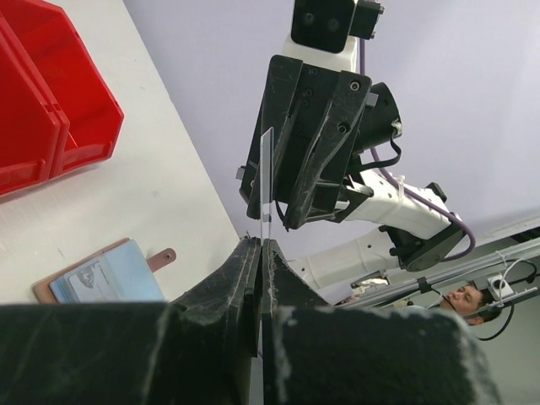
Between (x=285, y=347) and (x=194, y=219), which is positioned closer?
(x=285, y=347)

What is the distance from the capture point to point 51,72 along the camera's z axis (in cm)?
39.7

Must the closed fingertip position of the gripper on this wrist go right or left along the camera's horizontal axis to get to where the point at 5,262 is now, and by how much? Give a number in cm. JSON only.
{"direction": "left", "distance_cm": 23.8}

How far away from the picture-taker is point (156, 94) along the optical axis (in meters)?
0.727

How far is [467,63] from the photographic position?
0.759 m

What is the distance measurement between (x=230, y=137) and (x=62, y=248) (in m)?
0.524

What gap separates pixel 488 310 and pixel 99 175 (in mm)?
896

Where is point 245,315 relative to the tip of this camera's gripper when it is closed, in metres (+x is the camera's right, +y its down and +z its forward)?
(-0.001, 0.008, -0.081)

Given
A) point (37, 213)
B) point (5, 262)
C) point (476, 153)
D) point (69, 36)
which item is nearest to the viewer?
point (5, 262)

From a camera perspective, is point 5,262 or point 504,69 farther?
point 504,69

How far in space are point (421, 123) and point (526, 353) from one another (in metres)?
2.003

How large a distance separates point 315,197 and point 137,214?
35.5cm

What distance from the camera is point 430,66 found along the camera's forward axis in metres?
0.764

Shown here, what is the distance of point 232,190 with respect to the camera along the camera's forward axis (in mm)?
849

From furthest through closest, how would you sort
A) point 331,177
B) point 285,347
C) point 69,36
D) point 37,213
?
1. point 69,36
2. point 37,213
3. point 331,177
4. point 285,347

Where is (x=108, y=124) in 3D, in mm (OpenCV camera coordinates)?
(-213, -99, 416)

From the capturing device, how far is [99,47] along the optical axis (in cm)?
57.4

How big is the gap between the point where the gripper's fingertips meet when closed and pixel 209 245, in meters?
0.556

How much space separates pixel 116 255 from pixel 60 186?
10.4 cm

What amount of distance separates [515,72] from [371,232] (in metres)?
0.578

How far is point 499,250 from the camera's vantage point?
2.986 feet

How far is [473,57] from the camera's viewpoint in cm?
75.5

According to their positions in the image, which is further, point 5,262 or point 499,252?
point 499,252

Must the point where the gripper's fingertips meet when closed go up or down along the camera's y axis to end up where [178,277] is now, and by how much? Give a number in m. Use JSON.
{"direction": "down", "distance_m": 0.108}

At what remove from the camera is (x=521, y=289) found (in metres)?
0.833

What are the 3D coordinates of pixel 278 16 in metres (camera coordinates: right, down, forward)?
(0.012, -0.423, 0.740)

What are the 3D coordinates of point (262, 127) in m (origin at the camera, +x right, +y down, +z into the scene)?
(-0.007, -0.046, 0.202)
